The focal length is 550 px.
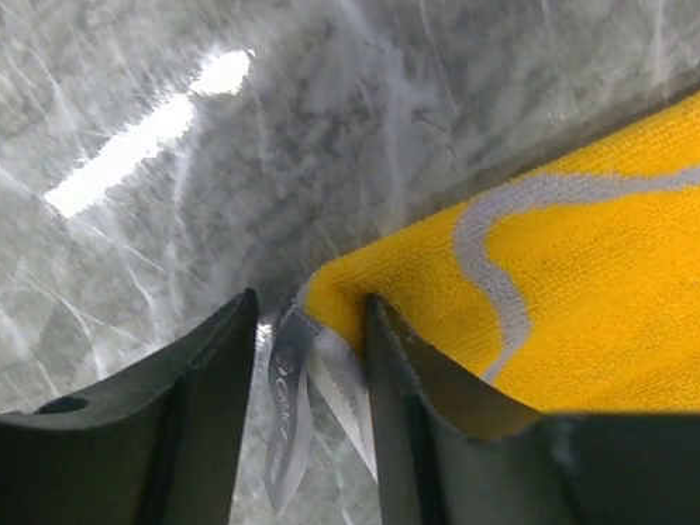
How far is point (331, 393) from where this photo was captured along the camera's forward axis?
0.520 ft

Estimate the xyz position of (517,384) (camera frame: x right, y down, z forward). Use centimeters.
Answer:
(5.0, 3.6, 16.7)

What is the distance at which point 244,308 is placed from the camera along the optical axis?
0.430ft

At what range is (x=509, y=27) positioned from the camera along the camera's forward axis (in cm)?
13.2

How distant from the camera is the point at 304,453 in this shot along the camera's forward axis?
17.4cm

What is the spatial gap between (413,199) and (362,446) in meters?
0.08

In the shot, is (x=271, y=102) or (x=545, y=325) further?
(x=545, y=325)

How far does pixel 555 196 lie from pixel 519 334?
0.133ft

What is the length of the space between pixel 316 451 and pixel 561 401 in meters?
0.08

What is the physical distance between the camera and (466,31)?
131 millimetres

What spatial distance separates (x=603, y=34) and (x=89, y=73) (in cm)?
12.5

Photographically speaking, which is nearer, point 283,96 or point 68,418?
point 68,418

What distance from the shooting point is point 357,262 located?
5.77 inches

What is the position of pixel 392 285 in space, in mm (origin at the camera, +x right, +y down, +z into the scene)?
(11, 6, 149)

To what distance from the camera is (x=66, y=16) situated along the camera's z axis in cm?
12.1

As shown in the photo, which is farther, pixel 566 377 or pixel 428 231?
pixel 566 377

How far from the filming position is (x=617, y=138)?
14.1 centimetres

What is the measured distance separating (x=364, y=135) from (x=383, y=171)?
0.035 ft

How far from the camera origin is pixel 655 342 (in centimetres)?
16.6

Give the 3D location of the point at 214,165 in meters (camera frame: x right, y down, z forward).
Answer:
(-0.034, -0.025, 0.137)

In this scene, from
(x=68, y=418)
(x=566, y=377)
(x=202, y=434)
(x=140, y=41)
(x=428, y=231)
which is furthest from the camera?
(x=566, y=377)

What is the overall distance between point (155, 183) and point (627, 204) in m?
0.12

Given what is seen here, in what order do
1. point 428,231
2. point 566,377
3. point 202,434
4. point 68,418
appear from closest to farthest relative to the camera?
point 68,418 → point 202,434 → point 428,231 → point 566,377
